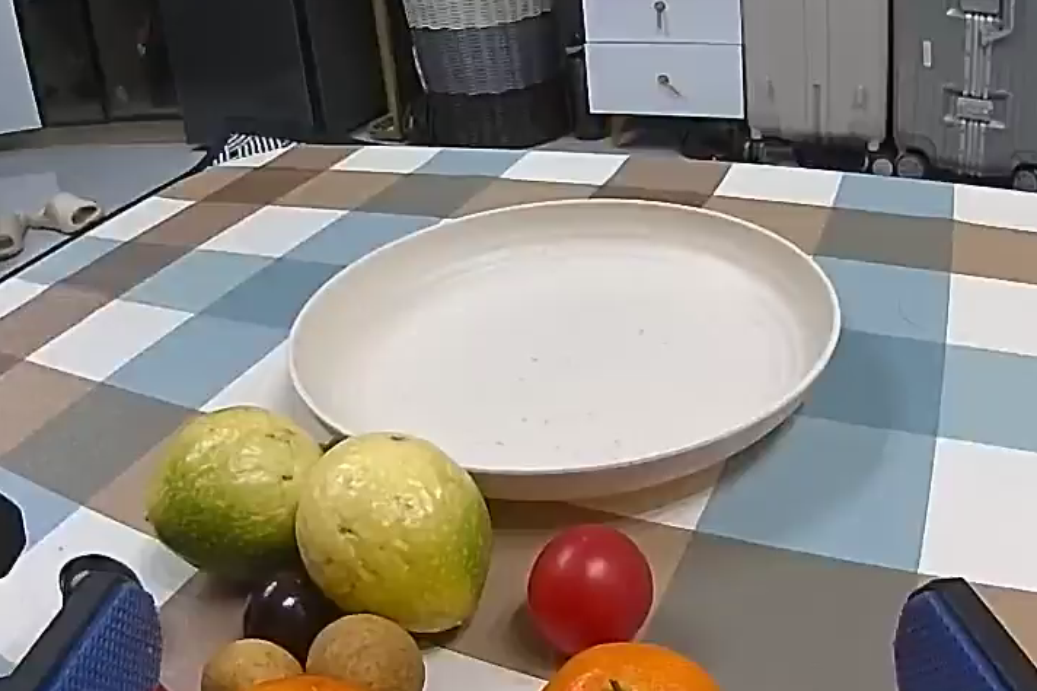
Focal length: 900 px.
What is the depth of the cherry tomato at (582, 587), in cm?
21.1
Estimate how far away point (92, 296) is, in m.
0.44
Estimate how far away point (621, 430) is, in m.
0.29
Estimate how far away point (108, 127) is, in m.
2.65
